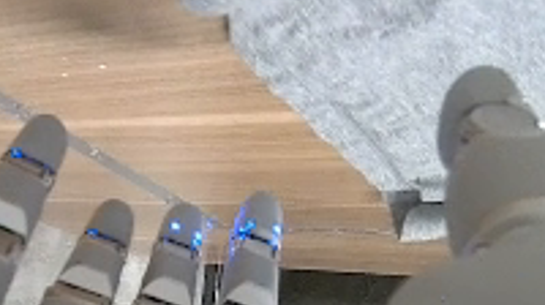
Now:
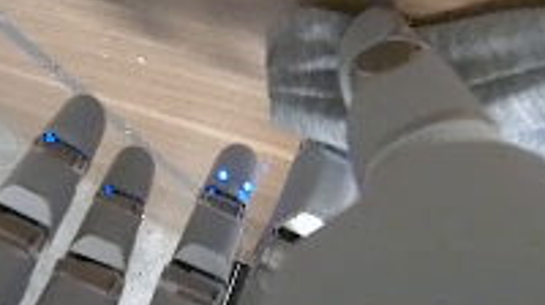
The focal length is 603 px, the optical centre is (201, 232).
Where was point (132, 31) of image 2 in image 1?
[90, 39]
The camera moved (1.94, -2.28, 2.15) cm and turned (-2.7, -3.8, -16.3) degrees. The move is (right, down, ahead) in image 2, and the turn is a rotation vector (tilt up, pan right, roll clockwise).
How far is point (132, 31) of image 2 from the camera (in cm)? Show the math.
In image 1: (90, 39)
Lens distortion: small, but non-square pixels can throw off triangulation
Depth by eye ≈ 21.6 cm
